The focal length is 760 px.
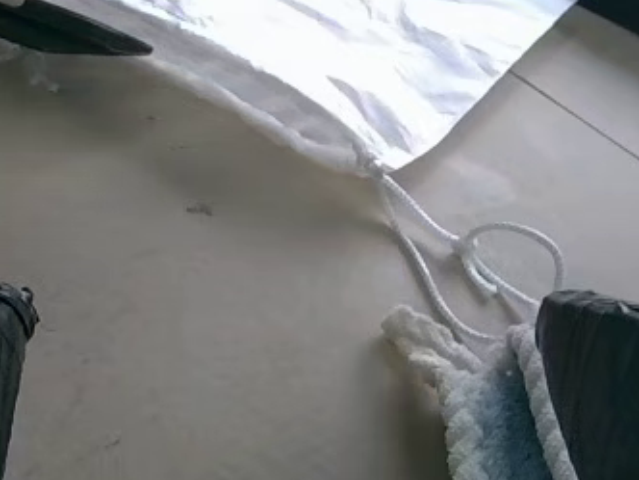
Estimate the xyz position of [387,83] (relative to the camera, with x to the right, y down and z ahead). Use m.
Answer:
(0.028, -0.067, 0.342)

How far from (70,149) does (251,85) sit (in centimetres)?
7.1

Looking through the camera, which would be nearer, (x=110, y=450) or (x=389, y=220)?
(x=110, y=450)

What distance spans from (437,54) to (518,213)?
0.102 meters

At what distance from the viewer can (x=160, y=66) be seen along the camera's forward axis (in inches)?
11.18

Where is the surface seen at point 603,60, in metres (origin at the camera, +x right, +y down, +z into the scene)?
(0.166, -0.106, 0.490)

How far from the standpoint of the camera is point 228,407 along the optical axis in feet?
0.672

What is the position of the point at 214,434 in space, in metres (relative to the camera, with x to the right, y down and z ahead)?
(-0.027, 0.050, 0.197)

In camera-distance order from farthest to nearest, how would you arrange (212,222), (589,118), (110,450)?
(589,118), (212,222), (110,450)

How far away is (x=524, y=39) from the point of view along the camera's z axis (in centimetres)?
44.8

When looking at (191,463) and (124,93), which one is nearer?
(191,463)

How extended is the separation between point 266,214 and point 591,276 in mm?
127

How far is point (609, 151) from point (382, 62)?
124mm

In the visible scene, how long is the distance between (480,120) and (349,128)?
0.365ft

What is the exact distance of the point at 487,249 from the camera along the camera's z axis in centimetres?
29.6

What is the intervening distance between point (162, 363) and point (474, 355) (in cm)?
8.8

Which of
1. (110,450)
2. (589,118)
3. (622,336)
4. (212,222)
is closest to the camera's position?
(622,336)

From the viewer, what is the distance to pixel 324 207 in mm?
282

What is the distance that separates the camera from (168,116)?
0.291 m

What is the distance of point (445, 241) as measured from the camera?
0.950 feet

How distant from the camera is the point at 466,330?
10.03 inches

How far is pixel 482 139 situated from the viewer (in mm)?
363

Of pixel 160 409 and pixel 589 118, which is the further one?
pixel 589 118
